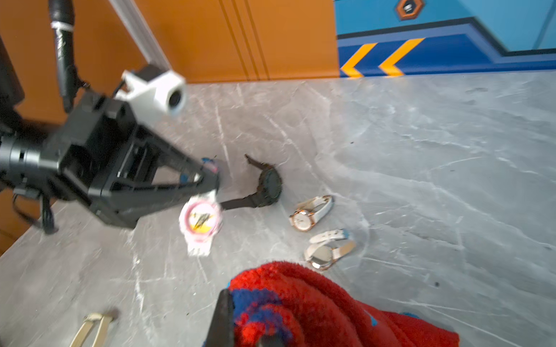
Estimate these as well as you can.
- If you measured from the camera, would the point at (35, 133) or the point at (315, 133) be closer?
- The point at (35, 133) is closest.
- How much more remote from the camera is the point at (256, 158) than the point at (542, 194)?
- That's about 170 mm.
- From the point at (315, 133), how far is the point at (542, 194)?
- Around 304 mm, point to point.
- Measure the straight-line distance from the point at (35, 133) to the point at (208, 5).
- 580 mm or so.
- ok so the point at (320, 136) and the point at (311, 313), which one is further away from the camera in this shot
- The point at (320, 136), by depth.
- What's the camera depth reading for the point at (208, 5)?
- Approximately 604 mm.
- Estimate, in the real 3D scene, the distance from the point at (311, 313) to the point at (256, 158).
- They're about 401 mm apart.
